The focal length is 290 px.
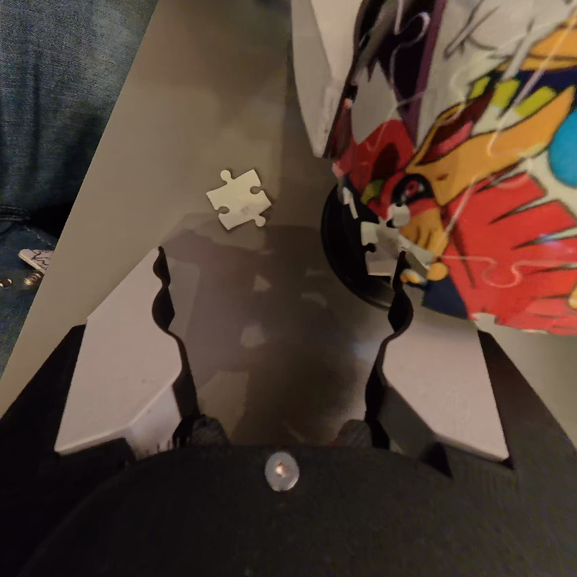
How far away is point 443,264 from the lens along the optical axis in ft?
0.210

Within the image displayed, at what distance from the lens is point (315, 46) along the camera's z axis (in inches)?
2.89

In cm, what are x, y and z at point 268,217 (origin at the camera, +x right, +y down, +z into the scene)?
(-1.1, -4.0, 15.7)

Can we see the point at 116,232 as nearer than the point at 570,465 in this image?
No

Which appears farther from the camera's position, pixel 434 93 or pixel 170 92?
pixel 170 92

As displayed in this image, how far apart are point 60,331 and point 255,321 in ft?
0.298

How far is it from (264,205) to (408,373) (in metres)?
0.115

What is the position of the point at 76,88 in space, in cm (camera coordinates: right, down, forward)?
(-16.3, -15.4, 20.5)

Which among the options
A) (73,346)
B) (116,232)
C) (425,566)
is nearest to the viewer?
(425,566)

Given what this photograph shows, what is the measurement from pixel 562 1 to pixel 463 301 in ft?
0.169

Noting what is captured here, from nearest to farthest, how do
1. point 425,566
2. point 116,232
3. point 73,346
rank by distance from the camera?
1. point 425,566
2. point 73,346
3. point 116,232

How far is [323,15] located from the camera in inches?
2.75

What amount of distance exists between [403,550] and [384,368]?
3.6cm

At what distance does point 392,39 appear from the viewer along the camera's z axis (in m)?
0.059

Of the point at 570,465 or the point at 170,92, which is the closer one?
the point at 570,465

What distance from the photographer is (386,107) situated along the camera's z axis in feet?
0.202

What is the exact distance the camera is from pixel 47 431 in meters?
0.058

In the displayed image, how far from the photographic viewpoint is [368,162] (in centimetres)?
7.0

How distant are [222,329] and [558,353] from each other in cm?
18.1

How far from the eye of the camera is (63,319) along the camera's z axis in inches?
5.22

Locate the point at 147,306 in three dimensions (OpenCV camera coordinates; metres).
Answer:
(-0.045, 0.005, 0.090)

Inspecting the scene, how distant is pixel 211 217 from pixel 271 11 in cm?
15.7

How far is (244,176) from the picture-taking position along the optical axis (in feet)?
0.514
